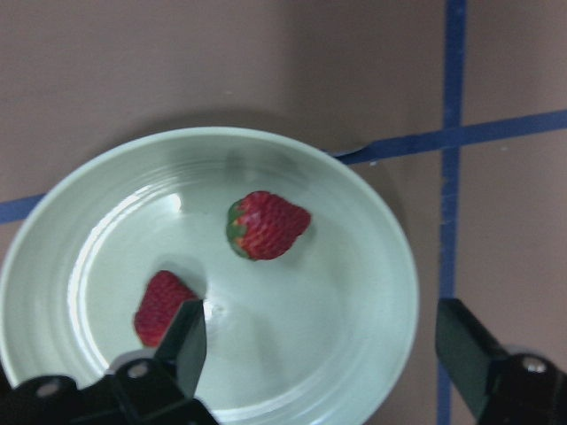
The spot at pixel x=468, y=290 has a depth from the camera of 0.237 m.
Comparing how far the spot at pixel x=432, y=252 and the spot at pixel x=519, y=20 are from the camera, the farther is the spot at pixel x=432, y=252.
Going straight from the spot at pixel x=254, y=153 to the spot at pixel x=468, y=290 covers 0.148 m.
